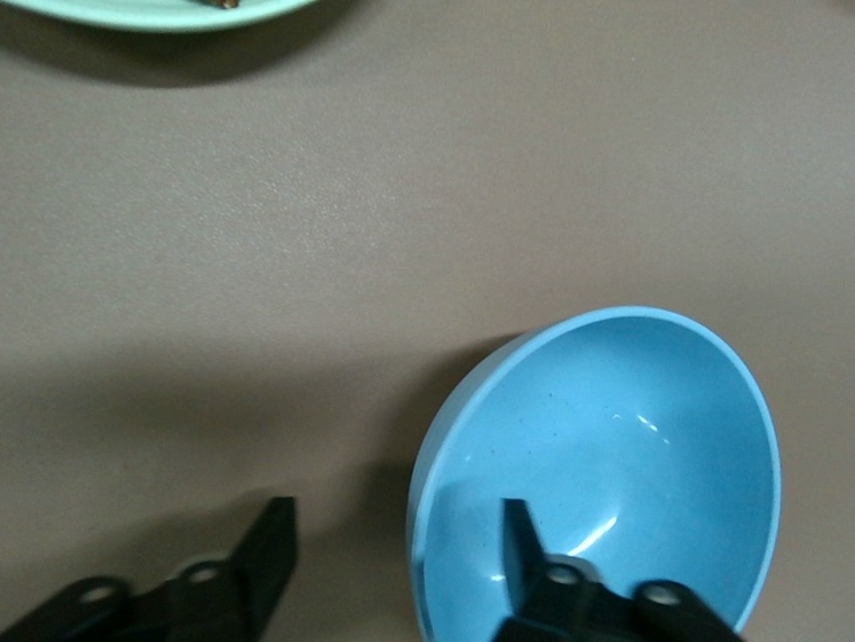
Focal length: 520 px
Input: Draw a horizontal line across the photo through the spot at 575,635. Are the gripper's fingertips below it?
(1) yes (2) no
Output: 2
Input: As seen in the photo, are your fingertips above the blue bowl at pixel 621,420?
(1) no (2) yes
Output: 1
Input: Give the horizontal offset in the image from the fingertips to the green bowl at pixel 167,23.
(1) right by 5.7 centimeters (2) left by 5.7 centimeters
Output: 2
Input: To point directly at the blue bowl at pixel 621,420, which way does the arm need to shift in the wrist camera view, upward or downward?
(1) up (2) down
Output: 1
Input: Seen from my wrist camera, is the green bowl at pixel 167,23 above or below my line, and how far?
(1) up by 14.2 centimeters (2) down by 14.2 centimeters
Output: 1
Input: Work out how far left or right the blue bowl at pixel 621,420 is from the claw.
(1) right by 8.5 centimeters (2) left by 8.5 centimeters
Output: 1
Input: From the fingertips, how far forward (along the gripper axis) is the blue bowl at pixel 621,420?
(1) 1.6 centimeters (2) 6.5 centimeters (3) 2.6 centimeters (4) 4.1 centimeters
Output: 4
